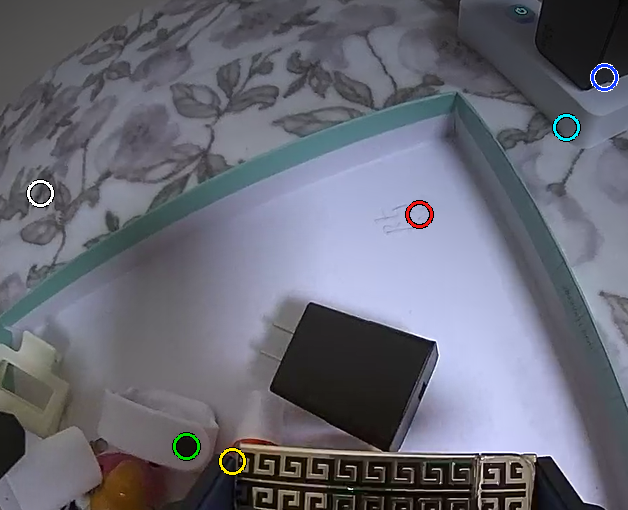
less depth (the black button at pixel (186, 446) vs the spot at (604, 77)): the black button at pixel (186, 446)
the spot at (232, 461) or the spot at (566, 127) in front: the spot at (232, 461)
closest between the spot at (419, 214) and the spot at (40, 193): the spot at (419, 214)
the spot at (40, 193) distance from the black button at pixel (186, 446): 26.0 centimetres
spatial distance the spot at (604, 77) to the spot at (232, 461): 22.4 centimetres
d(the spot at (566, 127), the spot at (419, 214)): 9.6 centimetres
